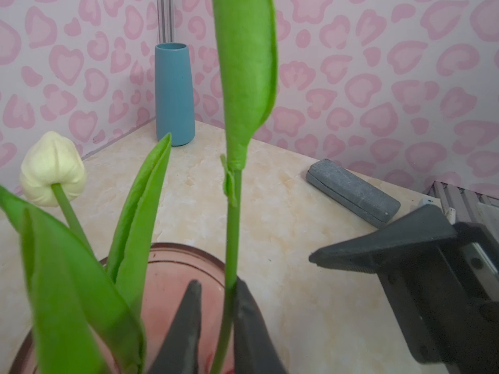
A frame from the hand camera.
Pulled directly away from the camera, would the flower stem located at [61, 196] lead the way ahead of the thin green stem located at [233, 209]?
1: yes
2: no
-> 1: yes
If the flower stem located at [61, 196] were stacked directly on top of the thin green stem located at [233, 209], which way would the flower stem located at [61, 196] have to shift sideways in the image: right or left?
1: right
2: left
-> 1: right
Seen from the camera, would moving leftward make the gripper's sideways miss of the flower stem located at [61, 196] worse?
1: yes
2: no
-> 2: no
